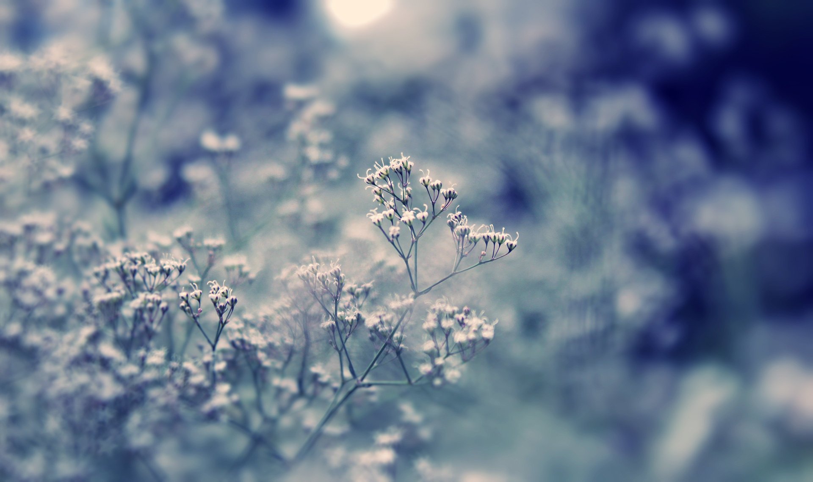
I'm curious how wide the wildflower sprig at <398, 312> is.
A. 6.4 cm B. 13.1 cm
A. 6.4 cm
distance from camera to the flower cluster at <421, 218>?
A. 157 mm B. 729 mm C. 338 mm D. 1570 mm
A. 157 mm
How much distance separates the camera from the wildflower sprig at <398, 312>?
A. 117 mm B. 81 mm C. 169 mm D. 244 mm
C. 169 mm
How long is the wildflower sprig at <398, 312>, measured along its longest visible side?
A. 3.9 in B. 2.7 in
A. 3.9 in
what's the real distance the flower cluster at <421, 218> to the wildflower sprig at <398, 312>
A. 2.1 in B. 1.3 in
B. 1.3 in
